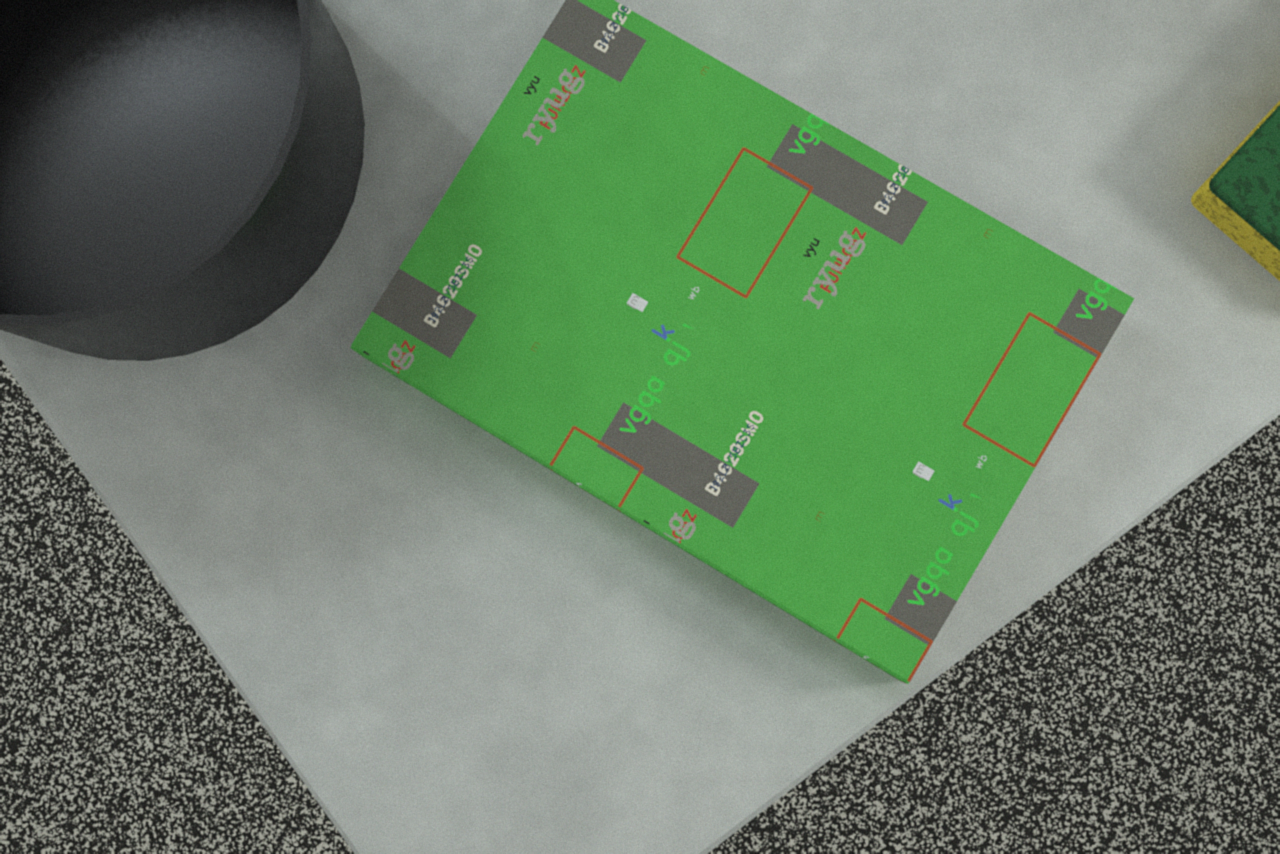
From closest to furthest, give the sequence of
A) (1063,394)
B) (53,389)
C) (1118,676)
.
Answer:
(1063,394), (53,389), (1118,676)

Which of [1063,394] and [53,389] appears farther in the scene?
[53,389]

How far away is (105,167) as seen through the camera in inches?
24.35

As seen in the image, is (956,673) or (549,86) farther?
(956,673)

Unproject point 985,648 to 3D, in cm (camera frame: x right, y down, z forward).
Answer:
(26.9, 17.2, 132.1)

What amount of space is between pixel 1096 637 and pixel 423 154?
2.834 feet

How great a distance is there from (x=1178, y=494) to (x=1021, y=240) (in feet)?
2.650

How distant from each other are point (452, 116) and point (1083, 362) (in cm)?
24.1

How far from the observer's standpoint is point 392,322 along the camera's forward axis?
1.929 ft

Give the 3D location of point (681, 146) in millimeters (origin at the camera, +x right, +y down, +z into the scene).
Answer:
(14, -97, 590)

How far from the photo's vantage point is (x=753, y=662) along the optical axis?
595mm

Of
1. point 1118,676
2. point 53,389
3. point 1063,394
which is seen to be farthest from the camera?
point 1118,676

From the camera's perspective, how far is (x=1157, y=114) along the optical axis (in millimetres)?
609

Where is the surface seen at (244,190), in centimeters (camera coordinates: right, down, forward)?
(-14.3, -8.6, 61.6)

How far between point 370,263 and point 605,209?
0.091m

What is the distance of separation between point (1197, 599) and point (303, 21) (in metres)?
0.991

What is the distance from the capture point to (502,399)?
0.584 meters

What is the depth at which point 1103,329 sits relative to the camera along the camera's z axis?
57.8cm

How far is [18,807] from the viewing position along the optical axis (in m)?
1.338

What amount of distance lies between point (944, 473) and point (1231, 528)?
32.73 inches

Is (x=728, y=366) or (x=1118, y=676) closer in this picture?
(x=728, y=366)

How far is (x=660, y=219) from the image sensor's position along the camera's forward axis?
0.588 metres

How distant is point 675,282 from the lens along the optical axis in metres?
0.585
